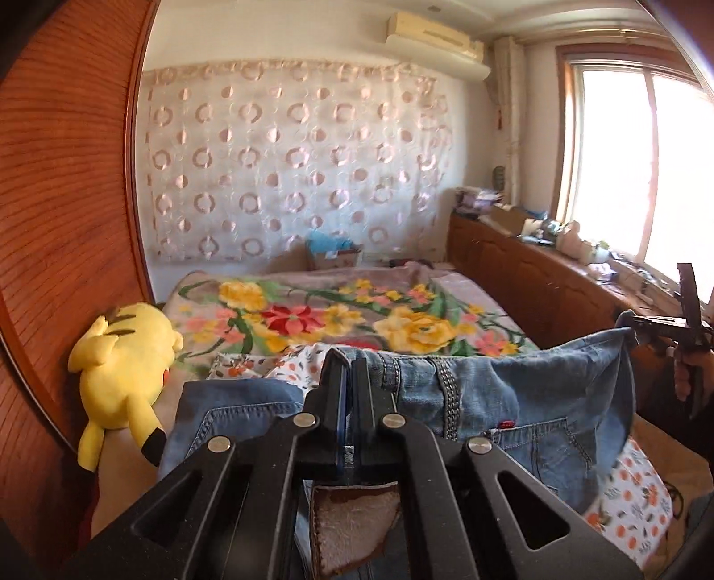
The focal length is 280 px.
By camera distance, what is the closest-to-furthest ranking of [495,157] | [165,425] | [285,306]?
[165,425], [285,306], [495,157]

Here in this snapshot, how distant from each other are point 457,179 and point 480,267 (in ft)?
2.460

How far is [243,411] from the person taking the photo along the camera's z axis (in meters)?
0.251

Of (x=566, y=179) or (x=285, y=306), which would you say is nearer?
(x=285, y=306)

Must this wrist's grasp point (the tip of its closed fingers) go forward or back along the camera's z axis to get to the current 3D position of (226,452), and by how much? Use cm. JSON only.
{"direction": "back", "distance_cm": 6.8}

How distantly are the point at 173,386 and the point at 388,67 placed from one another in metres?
2.165

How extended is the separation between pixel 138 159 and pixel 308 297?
1569 mm

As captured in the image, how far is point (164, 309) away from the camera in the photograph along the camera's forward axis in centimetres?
85.6

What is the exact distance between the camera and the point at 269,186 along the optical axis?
5.418 feet

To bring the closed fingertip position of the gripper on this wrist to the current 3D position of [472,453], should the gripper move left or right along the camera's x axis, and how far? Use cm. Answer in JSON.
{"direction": "right", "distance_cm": 3.4}

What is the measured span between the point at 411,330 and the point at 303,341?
0.383m

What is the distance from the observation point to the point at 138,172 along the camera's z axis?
1.293 metres

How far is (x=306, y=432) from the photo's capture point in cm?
7.3

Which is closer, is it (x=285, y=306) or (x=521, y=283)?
(x=285, y=306)

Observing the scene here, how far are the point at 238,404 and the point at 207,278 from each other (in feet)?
3.392

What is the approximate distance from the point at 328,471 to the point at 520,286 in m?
1.799

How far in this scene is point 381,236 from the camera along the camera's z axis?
2.020m

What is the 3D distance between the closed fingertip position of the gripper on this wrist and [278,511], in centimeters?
8.7

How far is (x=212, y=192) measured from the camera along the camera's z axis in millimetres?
1552

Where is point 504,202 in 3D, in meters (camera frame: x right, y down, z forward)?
(1.179, -0.755, 1.793)

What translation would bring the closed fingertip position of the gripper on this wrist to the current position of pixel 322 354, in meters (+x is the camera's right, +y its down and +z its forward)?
(-0.075, 0.109, 0.594)

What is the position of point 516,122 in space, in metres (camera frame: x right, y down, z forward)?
(1.242, -1.340, 1.478)

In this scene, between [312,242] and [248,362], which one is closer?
[248,362]

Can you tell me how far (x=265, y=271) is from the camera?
1907mm

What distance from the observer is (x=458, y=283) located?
1.364 metres

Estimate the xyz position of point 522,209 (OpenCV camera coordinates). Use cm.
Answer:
(124.5, -66.2, 165.1)

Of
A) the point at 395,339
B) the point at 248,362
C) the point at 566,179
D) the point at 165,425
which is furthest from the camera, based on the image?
the point at 566,179
